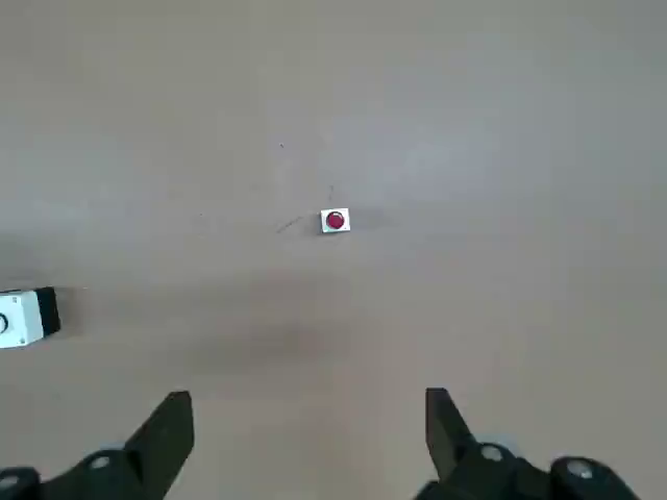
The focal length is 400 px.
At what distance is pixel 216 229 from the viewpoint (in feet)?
1.953

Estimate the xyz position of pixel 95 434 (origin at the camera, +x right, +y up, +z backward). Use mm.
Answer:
(-378, -289, -631)

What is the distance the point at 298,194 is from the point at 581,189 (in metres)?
0.408

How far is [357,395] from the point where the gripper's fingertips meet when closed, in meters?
0.491

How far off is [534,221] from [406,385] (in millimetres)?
308

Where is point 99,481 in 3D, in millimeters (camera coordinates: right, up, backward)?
(-53, -52, -91)

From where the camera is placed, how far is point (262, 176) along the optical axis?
1.923 feet

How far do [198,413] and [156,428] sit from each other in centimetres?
57.1

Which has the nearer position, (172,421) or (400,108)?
(172,421)

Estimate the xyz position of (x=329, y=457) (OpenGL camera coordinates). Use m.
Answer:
(-0.008, -0.322, -0.627)

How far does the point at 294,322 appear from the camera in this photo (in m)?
0.607

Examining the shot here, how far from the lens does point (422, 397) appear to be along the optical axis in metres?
0.614

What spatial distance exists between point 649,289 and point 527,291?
17.9 cm

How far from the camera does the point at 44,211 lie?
0.597 m

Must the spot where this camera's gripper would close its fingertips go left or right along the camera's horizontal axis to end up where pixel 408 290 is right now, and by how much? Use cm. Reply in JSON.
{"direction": "right", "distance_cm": 11.7}

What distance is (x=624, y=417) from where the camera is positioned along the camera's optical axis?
61.0 centimetres

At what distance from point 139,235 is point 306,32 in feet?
1.252

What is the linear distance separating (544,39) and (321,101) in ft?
1.058

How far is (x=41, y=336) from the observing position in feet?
1.882

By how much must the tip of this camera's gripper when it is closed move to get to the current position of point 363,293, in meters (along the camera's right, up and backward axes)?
(0.051, -0.007, -0.445)

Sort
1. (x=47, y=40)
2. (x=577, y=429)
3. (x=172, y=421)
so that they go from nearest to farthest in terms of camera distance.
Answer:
(x=172, y=421) → (x=47, y=40) → (x=577, y=429)

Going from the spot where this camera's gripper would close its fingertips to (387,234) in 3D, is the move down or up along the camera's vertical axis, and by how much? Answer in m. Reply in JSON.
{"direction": "up", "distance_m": 0.079}

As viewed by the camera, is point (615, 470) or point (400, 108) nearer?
point (400, 108)

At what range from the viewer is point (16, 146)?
588 millimetres

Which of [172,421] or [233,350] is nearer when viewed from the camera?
[172,421]

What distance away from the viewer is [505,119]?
0.570 metres

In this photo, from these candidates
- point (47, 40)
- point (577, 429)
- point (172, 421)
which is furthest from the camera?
point (577, 429)
